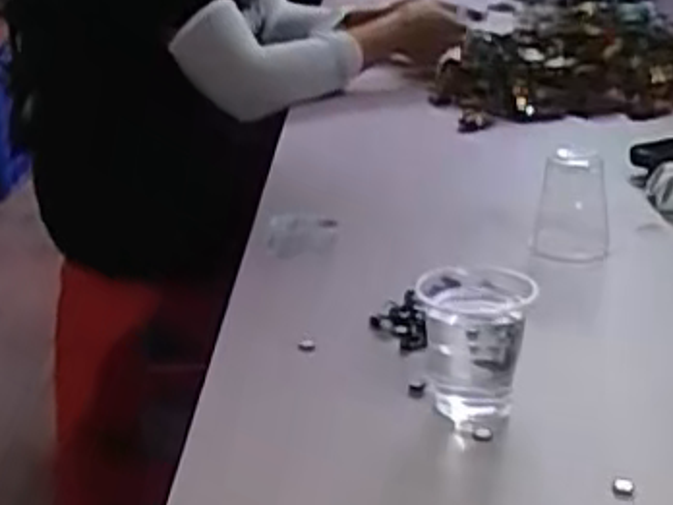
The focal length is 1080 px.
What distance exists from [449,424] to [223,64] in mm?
770

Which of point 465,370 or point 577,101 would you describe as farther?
point 577,101

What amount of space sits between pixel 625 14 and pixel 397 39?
0.898 ft

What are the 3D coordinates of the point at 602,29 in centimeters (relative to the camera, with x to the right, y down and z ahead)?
(29.0, -24.3, 117.9)

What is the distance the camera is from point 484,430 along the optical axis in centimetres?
58.9

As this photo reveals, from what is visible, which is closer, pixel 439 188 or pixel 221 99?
pixel 439 188

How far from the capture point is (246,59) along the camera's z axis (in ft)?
4.17

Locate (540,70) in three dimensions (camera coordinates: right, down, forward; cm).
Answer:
(22.4, -20.0, 118.7)

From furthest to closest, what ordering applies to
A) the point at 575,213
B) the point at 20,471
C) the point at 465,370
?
the point at 20,471 > the point at 575,213 > the point at 465,370

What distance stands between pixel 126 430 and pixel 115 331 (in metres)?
0.14

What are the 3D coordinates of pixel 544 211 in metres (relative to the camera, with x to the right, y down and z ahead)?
(0.164, -0.032, 0.852)

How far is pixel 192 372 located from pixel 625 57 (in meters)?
0.68

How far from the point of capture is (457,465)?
58.5 cm

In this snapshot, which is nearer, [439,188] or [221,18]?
[439,188]

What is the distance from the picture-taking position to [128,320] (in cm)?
150.0

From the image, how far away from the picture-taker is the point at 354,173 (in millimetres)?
1138

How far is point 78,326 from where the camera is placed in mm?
1563

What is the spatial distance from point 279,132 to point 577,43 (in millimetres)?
349

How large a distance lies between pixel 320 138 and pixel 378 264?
39.4 centimetres

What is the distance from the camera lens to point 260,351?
719 mm

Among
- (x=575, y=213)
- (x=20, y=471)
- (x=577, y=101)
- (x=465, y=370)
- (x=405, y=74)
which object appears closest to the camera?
(x=465, y=370)

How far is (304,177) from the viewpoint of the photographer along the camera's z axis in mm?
1184

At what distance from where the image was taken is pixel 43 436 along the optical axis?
74.19 inches
